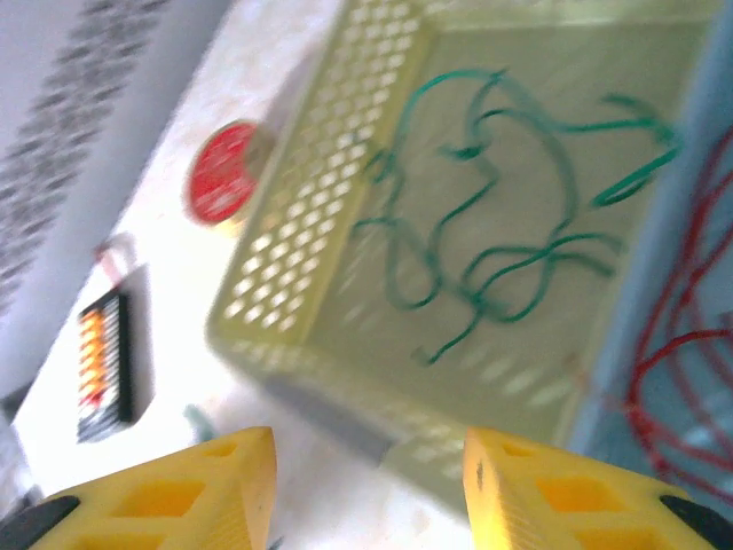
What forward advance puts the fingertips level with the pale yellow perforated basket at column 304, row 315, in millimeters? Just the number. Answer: 216
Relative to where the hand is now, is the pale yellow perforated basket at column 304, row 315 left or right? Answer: left
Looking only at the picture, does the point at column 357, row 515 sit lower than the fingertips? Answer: yes
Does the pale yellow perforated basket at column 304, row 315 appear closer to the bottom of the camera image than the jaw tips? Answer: no
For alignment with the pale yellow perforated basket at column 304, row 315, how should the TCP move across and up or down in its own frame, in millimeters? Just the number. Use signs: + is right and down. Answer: [-45, 94]
